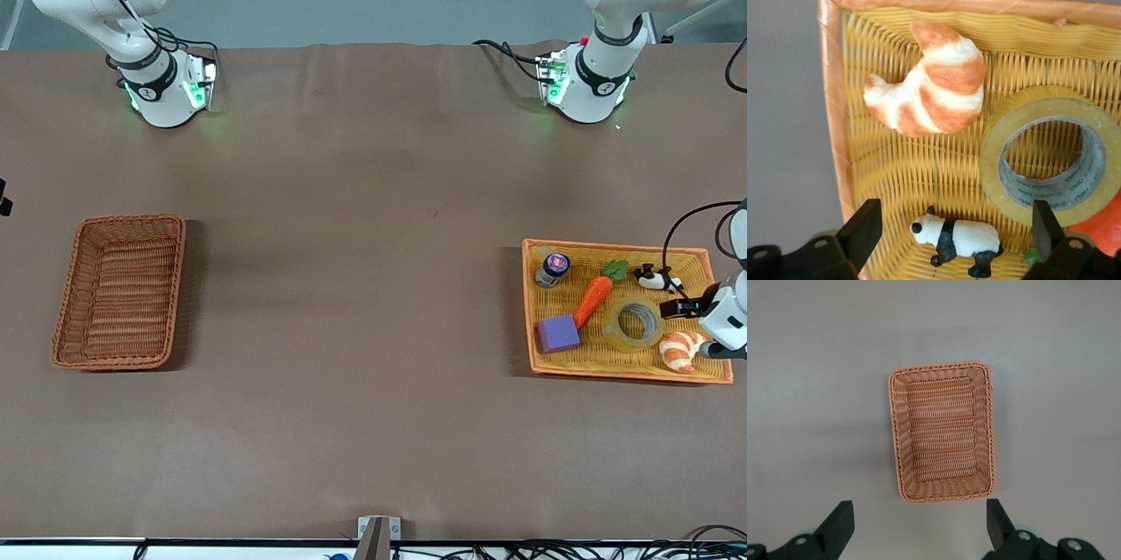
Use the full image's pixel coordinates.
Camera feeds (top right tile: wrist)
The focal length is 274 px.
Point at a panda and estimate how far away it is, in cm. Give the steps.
Location: (958, 237)
Endpoints: (909, 229), (999, 255)
Size in pixels = √((999 − 909)² + (255 − 229)²) = 94 px
Actual size ≈ 9.1 cm
Depth = focal length × actual size ÷ size in pixels = 274 × 9.1 ÷ 94 = 26.5 cm
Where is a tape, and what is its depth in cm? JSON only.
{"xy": [989, 161], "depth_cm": 21.3}
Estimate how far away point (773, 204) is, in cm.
31.4
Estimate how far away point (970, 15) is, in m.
0.18
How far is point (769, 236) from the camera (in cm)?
32.9
